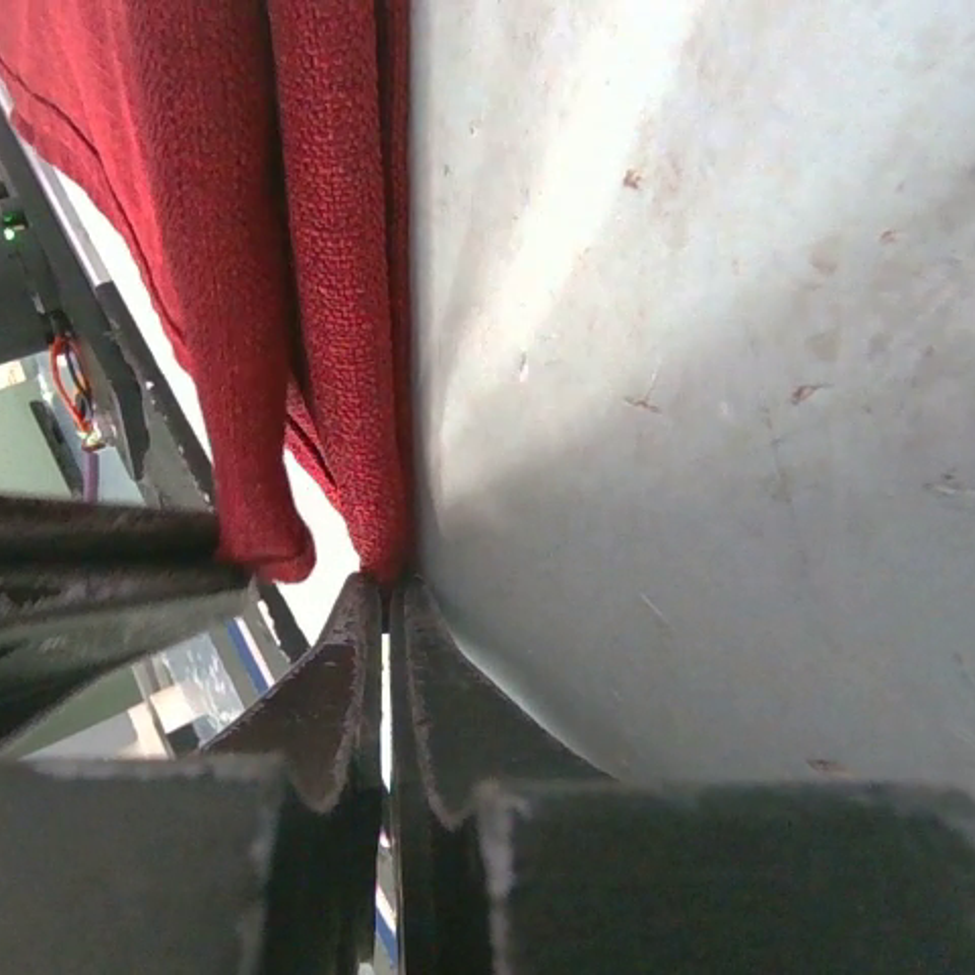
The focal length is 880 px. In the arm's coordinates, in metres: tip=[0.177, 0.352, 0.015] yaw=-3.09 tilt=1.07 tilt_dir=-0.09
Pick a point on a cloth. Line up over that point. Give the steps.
Cloth: pixel (214, 110)
Going straight down, the gripper lands at: (388, 587)
Gap right in the picture ~ -0.013 m
Gap up in the picture ~ 0.079 m
Picture right, in the arm's axes = (cos(yaw), sin(yaw)) = (cos(-3.09), sin(-3.09)) = (-0.999, -0.052)
Picture up, in the arm's axes = (-sin(yaw), cos(yaw)) = (0.052, -0.999)
Move = gap right * picture right + gap up * picture up = -0.013 * (-0.999, -0.052) + 0.079 * (0.052, -0.999) = (0.017, -0.078) m
Goal = tip + move = (0.177, 0.352) + (0.017, -0.078) = (0.194, 0.274) m
Distance to move = sqrt(0.017**2 + (-0.078)**2) = 0.080 m
Lined up before moving (within 0.02 m)? 0.080 >= 0.02, so no
